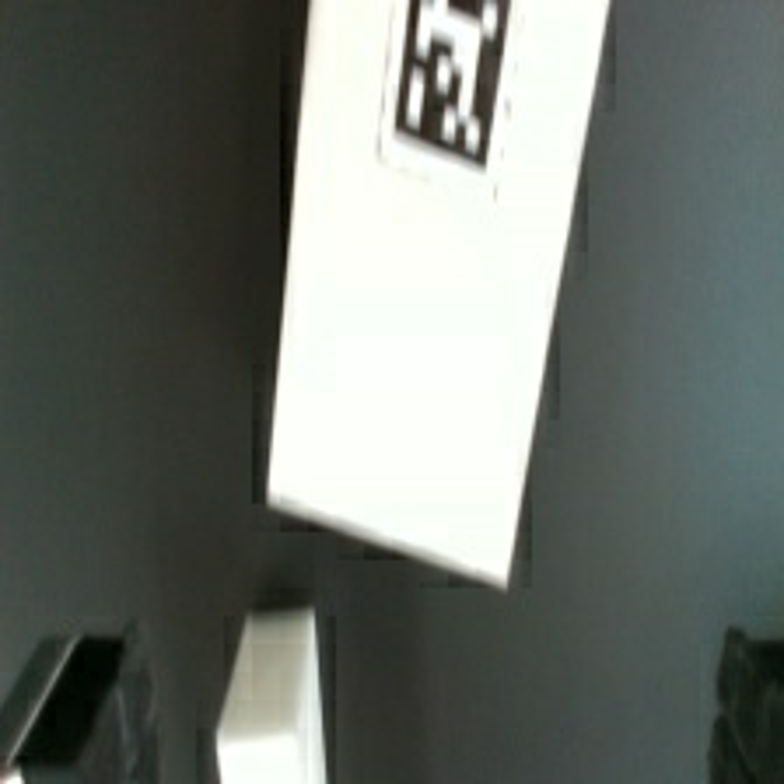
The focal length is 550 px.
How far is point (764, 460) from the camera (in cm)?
15.9
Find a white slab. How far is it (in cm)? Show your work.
Location: (421, 285)
Edge pixels: (293, 250), (555, 294)
Size in the image = √((555 - 293)² + (294 - 250)²) = 266 px
Real size ≈ 5.7 cm
Distance from the camera = focal length × real size / size in the image = 550 × 5.7 / 266 = 11.8 cm
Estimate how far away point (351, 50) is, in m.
0.111
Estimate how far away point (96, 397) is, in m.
0.157
